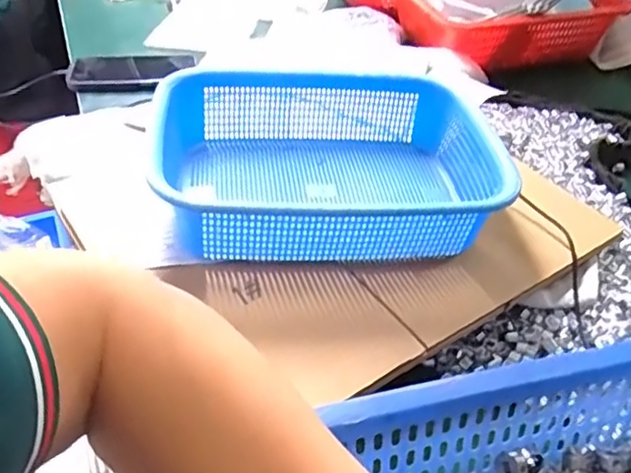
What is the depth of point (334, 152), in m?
0.476
